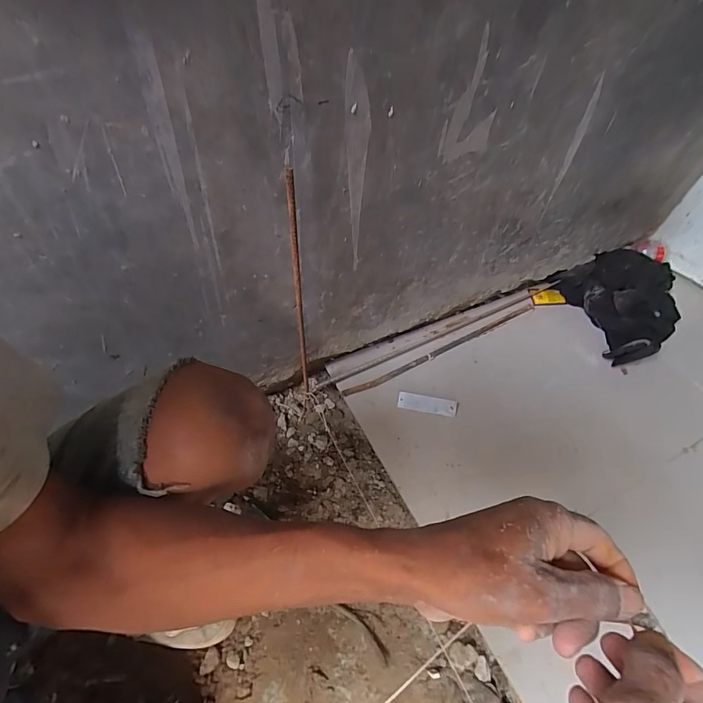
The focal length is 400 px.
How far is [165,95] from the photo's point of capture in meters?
0.309

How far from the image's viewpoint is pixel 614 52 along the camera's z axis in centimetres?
47.3

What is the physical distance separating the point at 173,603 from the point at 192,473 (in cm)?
7.9

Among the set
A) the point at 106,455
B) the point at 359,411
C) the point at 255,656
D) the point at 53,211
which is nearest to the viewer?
the point at 106,455

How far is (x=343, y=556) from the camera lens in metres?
0.230

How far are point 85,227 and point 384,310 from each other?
0.430 metres

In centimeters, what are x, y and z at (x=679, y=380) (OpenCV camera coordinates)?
(60.6, 5.3, 74.8)

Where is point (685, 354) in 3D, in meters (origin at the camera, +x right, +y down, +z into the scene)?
(0.643, 0.006, 0.779)

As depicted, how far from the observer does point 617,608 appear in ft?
0.722

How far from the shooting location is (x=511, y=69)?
42.2 centimetres

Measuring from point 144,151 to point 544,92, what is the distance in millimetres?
440

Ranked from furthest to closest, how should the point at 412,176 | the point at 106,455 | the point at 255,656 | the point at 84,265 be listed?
the point at 255,656, the point at 412,176, the point at 84,265, the point at 106,455

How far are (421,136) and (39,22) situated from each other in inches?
12.88

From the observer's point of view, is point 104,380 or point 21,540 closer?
point 21,540

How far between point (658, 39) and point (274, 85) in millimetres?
482

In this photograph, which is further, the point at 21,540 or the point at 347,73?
the point at 347,73

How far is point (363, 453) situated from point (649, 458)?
0.463 m

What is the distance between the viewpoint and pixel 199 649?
536 millimetres

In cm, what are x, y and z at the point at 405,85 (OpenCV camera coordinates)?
(5.2, -25.4, 38.5)

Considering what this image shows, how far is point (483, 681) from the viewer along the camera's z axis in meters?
0.512

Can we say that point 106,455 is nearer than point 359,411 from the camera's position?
Yes

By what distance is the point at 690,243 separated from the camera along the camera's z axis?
883 mm

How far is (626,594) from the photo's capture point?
0.738ft
